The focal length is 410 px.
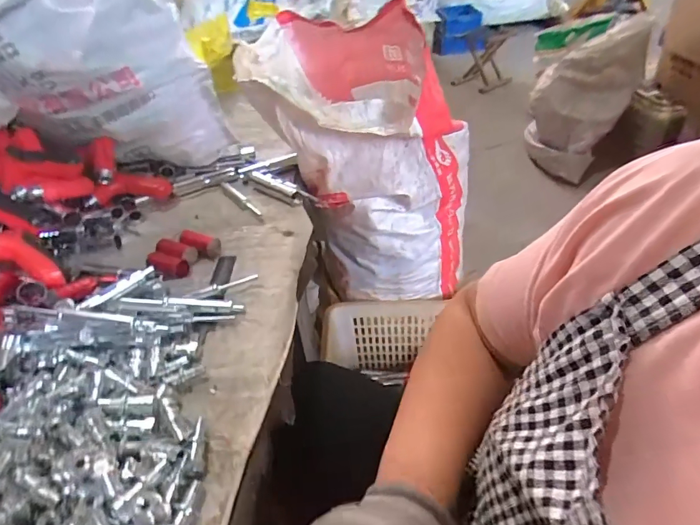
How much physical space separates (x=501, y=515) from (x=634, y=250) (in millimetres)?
178

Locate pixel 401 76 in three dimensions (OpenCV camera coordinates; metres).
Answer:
(0.111, -0.403, 0.888)

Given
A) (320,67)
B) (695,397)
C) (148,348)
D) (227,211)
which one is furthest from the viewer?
(320,67)

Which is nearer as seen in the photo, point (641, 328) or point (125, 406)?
point (641, 328)

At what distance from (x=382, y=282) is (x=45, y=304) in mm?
611

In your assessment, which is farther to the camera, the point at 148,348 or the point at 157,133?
the point at 157,133

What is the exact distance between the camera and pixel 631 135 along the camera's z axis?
179.4 cm

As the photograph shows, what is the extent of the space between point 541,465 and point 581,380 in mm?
50

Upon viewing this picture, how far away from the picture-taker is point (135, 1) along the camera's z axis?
2.267ft

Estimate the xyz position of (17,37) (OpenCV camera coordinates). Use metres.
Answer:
(-0.492, -0.333, 0.608)

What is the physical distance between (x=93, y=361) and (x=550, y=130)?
2.021 meters

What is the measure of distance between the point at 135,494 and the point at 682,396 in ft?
1.274

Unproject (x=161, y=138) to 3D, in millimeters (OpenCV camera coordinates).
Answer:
(-363, -239, 792)

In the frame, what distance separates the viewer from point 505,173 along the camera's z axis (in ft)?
6.151

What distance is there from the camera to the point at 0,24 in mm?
596

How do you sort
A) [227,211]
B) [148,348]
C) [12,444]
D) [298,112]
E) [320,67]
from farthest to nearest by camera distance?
[320,67], [227,211], [298,112], [148,348], [12,444]

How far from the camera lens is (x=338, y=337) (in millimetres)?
1059

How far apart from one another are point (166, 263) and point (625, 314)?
587 millimetres

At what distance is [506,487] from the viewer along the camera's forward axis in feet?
0.849

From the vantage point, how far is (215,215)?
0.745m

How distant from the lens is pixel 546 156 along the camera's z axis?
188.6cm

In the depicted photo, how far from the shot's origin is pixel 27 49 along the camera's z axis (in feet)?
2.009

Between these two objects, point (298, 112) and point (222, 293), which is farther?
point (298, 112)
